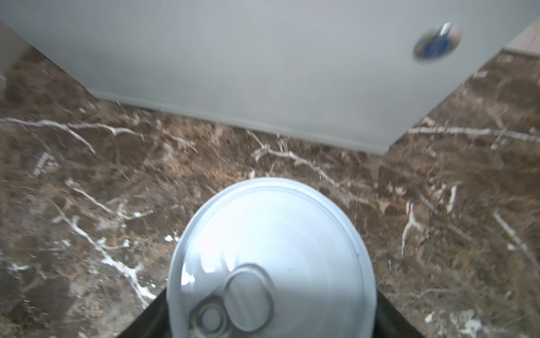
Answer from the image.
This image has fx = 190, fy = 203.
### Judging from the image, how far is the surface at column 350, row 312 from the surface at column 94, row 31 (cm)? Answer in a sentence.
The segment joining the surface at column 350, row 312 and the surface at column 94, row 31 has a length of 32.9 centimeters.

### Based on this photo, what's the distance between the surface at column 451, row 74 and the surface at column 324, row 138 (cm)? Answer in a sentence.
Between the surface at column 451, row 74 and the surface at column 324, row 138, the distance is 15.6 centimeters.

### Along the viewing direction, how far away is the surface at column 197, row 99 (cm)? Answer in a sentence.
The distance from the camera to the surface at column 197, row 99 comes out to 28.7 centimeters.

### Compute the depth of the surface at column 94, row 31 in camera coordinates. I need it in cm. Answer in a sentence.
The surface at column 94, row 31 has a depth from the camera of 21.2 centimeters.

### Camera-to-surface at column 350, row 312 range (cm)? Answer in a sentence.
The surface at column 350, row 312 appears at a camera distance of 6.6 centimeters.

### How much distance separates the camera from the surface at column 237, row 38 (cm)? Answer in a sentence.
Seen from the camera, the surface at column 237, row 38 lies at a depth of 17.8 centimeters.

